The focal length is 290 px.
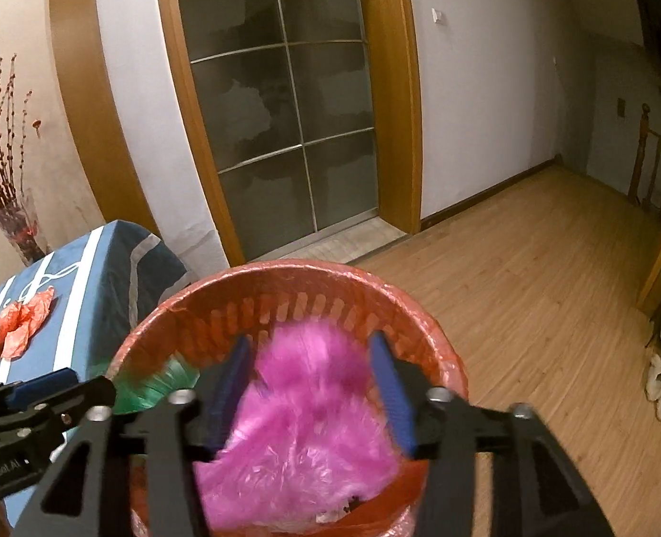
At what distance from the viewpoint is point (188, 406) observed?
67 millimetres

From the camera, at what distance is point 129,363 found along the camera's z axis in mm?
209

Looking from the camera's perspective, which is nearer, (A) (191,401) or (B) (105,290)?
(A) (191,401)

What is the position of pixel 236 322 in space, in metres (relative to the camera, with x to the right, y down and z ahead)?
(-0.102, 0.059, 0.306)

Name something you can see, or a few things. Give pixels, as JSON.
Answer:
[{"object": "pink bag", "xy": [304, 432]}]

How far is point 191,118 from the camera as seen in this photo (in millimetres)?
761

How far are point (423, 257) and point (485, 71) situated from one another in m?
1.29

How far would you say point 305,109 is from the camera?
49.17 inches

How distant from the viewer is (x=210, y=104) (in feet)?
3.32

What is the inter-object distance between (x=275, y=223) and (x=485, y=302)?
1098mm

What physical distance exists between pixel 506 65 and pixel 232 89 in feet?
6.03

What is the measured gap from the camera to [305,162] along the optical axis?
139.6 cm

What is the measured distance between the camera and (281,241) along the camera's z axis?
156.3 cm

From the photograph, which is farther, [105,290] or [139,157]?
[139,157]

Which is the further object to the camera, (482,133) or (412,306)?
(482,133)

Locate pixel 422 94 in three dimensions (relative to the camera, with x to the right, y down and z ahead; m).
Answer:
(0.465, -0.851, 1.211)

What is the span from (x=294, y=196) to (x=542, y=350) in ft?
4.50

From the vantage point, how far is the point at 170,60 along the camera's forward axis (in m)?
0.62
